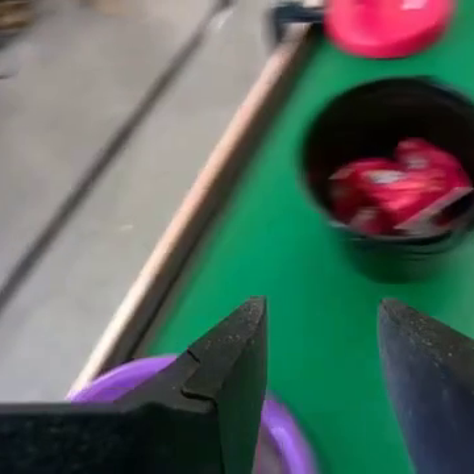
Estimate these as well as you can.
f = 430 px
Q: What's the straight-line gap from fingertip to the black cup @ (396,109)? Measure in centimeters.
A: 29.2 cm
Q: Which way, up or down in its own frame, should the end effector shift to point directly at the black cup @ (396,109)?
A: up
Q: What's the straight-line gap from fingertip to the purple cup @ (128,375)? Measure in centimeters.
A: 17.7 cm
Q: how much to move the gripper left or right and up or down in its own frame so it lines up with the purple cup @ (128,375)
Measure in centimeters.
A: 10.0 cm left and 10.0 cm down
